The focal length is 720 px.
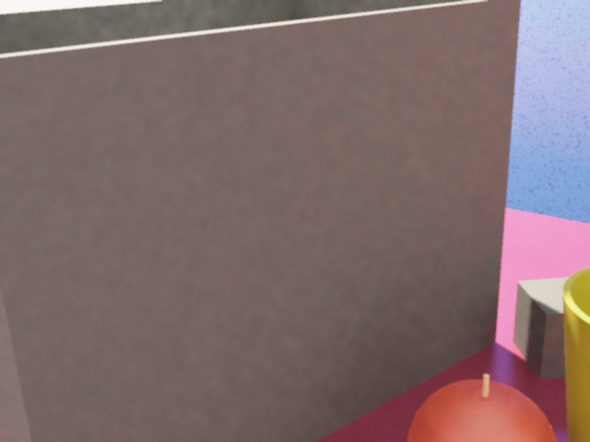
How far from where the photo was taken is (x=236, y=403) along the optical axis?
0.346m

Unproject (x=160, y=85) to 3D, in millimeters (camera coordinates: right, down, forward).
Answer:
(-51, -52, 277)

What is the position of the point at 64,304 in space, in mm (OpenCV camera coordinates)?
(-88, 32, 276)

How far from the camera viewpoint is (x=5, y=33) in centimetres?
42.1

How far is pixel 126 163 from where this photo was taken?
0.908 feet

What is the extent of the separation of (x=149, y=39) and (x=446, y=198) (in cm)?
20.3

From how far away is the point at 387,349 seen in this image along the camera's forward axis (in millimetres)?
409

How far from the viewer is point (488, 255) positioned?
44.9cm

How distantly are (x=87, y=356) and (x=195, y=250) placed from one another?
0.202ft

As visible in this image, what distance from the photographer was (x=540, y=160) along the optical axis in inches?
33.71

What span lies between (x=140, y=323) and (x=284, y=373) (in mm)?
92

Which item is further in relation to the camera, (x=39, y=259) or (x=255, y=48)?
(x=255, y=48)

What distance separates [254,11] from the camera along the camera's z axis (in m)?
0.524

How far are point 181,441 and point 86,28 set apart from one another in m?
0.263

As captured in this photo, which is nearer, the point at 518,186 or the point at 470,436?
the point at 470,436

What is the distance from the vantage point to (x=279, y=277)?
343 mm

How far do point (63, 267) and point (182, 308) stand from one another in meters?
0.059

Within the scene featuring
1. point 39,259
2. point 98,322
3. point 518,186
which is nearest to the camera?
point 39,259

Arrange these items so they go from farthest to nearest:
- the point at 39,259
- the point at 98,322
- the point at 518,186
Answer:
the point at 518,186, the point at 98,322, the point at 39,259

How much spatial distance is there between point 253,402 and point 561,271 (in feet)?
1.075

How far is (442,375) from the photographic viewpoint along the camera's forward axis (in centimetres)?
44.6

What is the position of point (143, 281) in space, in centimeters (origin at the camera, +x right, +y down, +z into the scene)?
(-6.2, 2.5, 29.5)

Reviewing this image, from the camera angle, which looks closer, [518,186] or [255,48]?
[255,48]
